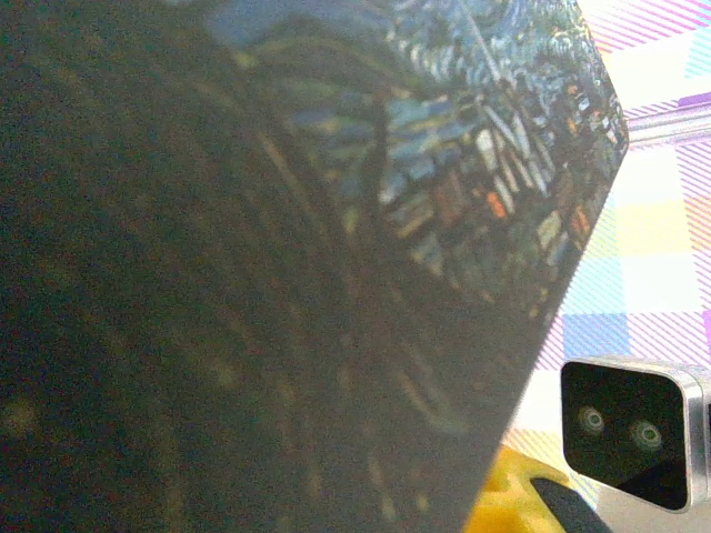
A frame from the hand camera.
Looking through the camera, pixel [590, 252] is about 687 mm away.
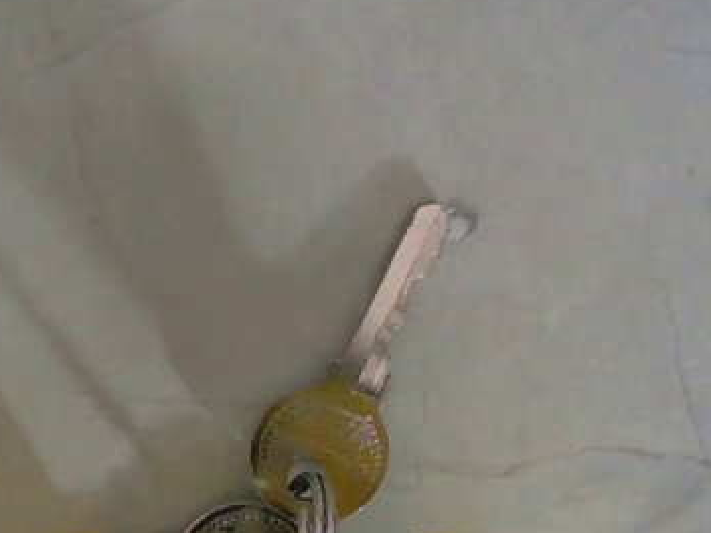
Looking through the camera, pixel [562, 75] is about 95 mm away.
